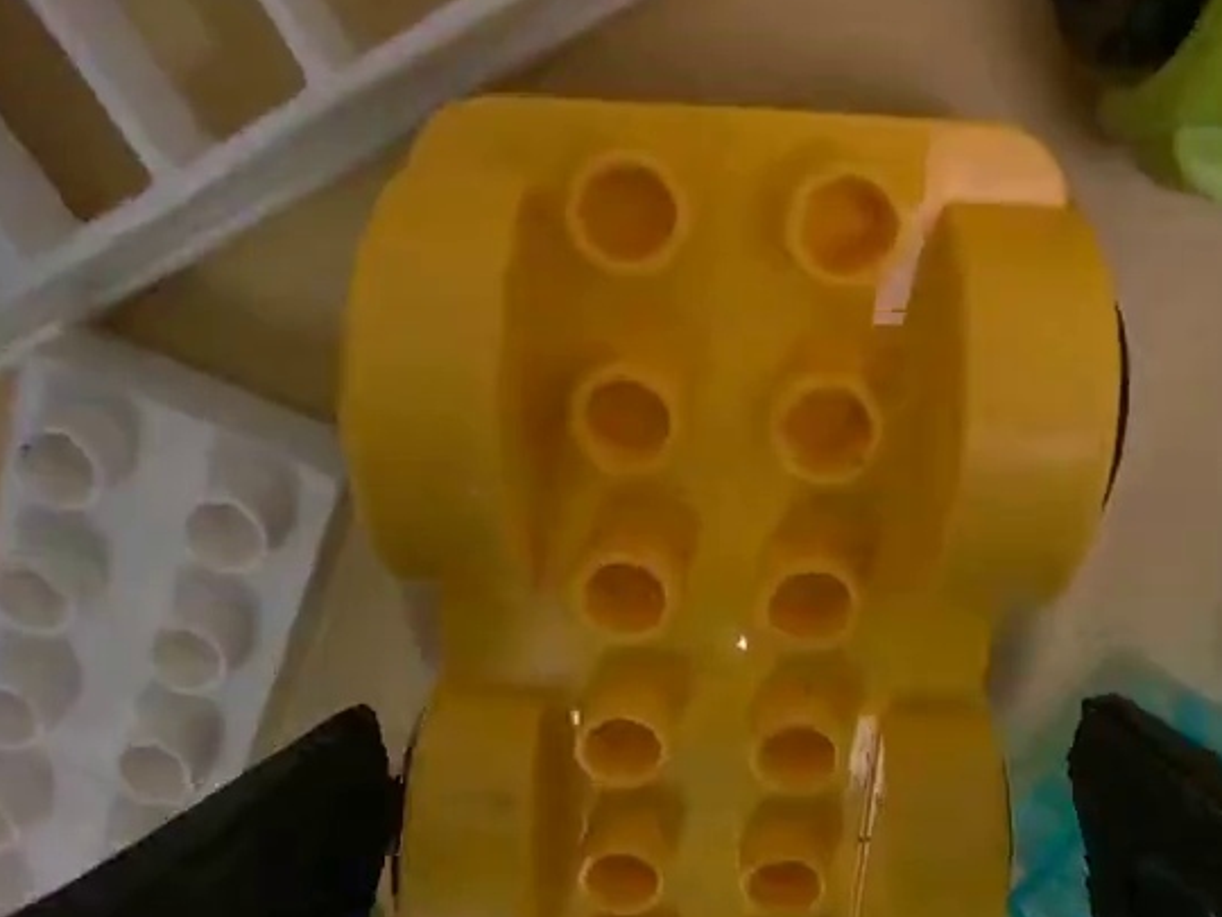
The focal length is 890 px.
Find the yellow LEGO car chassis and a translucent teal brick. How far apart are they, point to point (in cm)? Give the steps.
Yellow LEGO car chassis: at (711, 447), depth ≈ 7.5 cm
Translucent teal brick: at (1055, 890), depth ≈ 11.3 cm
Gap across the image ≈ 7.2 cm
Depth gap = 11.3 - 7.5 = 3.8 cm
Distance = sqrt(gap across the image^2 + depth gap^2) = sqrt(7.2^2 + 3.8^2) = 8.1 cm
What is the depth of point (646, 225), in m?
0.070
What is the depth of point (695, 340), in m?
0.072
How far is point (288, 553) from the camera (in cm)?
9.8
